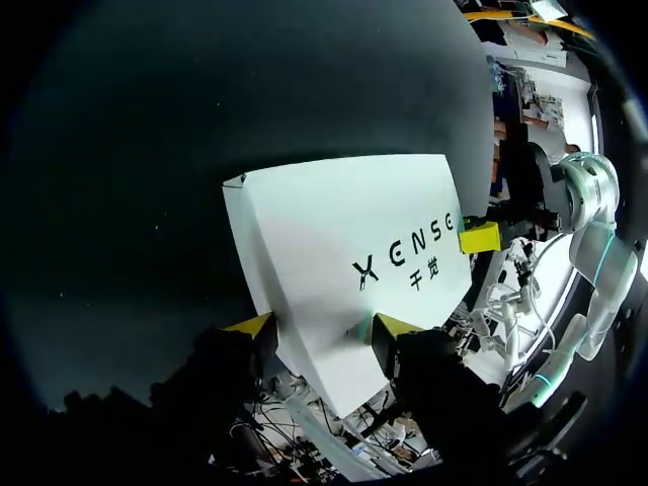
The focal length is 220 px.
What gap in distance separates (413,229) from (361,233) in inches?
2.06

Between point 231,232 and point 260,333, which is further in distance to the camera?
point 231,232

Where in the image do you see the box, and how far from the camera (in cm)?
(345, 263), 9.8 cm

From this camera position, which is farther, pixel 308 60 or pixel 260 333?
pixel 308 60

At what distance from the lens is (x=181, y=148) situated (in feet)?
0.30

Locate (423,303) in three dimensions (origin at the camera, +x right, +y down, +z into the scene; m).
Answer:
(0.072, 0.048, 0.140)

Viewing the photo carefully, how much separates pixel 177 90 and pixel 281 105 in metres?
0.07

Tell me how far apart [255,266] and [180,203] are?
59mm

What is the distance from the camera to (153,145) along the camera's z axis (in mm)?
80

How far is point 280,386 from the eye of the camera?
0.88 meters

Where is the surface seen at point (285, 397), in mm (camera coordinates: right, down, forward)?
(-197, 772, 812)

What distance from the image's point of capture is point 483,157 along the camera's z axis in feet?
1.27

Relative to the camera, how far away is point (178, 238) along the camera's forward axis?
104 millimetres

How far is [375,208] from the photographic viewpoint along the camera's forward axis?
0.11m

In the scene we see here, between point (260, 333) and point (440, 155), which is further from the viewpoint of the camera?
point (440, 155)

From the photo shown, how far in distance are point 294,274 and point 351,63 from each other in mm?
168

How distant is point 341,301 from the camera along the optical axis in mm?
96

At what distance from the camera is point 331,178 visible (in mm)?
98
